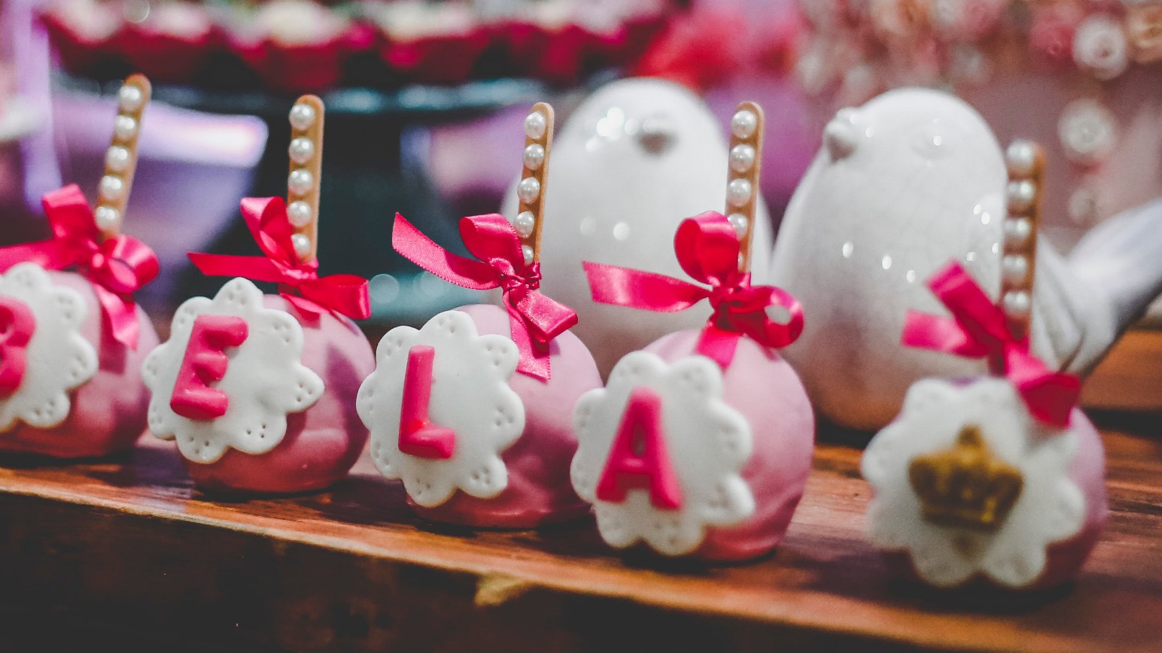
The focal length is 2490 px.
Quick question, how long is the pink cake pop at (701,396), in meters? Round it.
0.11 m

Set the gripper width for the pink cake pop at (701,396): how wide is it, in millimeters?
52 mm

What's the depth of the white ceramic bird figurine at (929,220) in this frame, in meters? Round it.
0.67 m

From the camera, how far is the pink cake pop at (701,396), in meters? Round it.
0.57 m

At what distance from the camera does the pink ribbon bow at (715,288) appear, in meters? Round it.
0.59 m

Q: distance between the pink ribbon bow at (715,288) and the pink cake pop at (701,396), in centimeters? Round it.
3 cm

